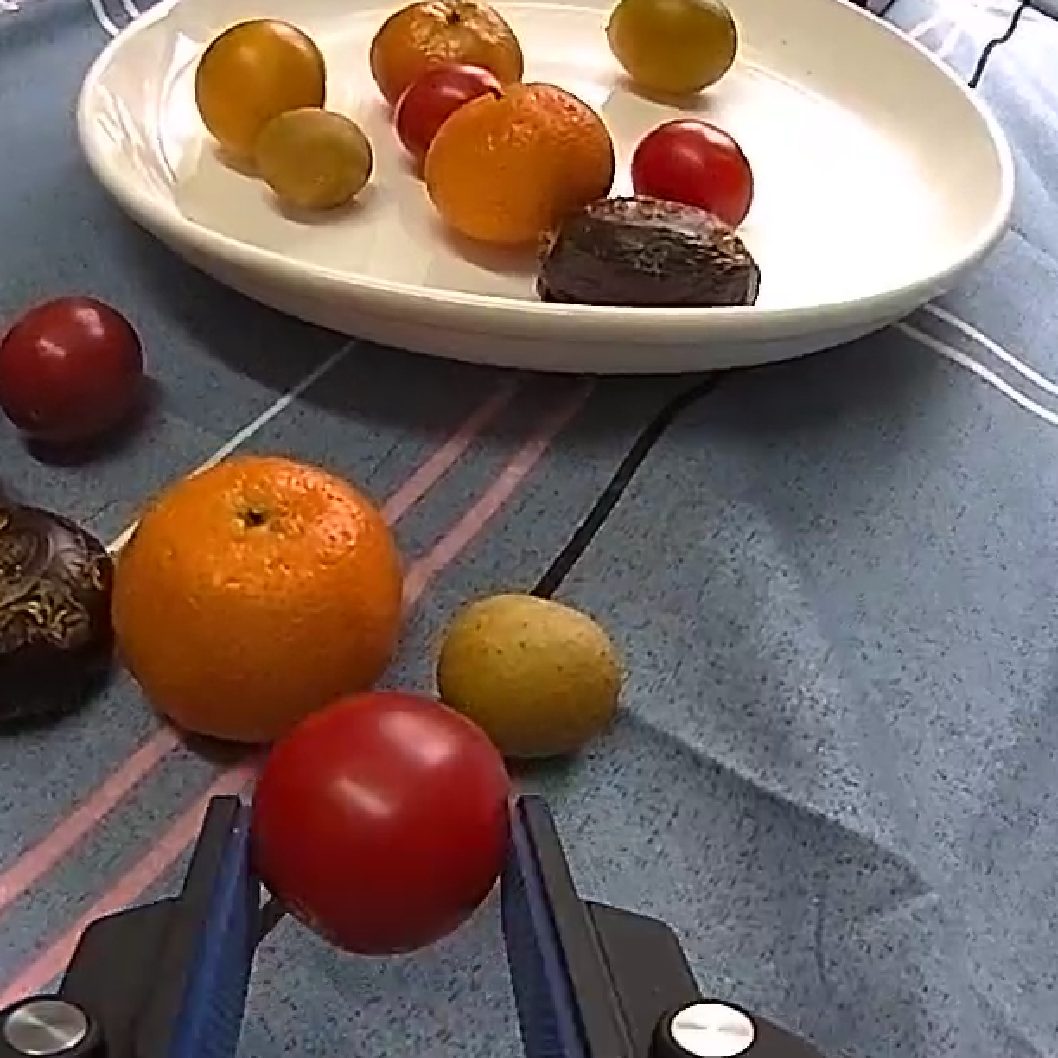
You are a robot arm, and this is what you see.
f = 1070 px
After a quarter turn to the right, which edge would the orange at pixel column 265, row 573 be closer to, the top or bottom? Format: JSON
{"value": "top"}

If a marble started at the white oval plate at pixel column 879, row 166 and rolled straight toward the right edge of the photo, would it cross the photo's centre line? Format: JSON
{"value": "no"}

